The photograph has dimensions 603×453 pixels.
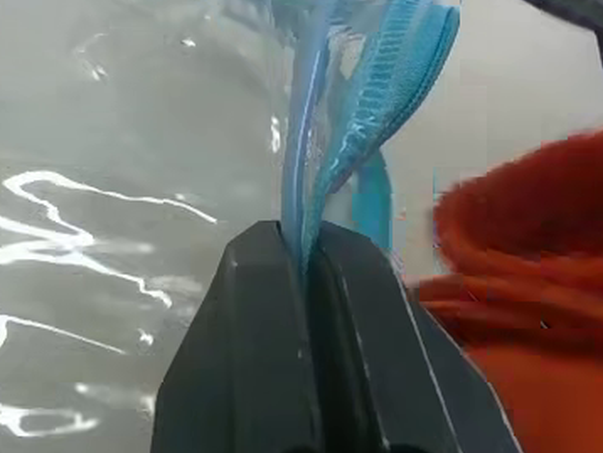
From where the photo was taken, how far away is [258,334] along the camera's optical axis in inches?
2.64

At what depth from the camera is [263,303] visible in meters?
0.071

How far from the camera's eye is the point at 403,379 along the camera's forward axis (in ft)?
0.213

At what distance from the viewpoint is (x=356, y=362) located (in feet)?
0.215

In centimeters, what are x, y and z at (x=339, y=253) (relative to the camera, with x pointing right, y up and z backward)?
(0.4, -0.3, -8.0)

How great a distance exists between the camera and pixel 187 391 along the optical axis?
0.067m

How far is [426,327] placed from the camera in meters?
0.072

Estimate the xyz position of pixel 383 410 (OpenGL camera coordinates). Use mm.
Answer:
(7, -16, -62)

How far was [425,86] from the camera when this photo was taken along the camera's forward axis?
4.28 inches

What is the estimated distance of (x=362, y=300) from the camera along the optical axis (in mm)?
72

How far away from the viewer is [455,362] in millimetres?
69
